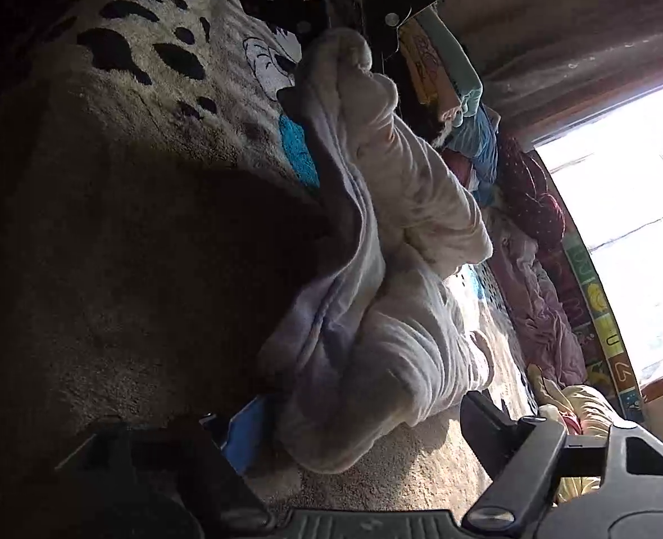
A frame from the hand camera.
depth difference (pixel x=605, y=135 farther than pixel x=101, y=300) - 1.616 meters
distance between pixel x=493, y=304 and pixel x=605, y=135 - 1.454 meters
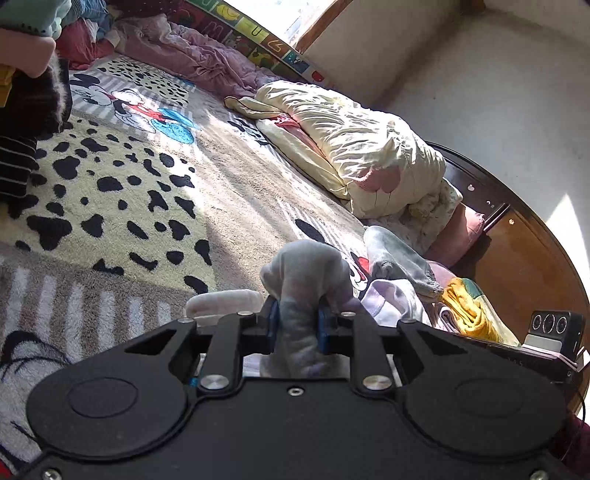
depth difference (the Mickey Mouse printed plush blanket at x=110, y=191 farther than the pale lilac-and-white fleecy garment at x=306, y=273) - 0.114 meters
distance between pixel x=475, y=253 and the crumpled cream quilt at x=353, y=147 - 0.722 meters
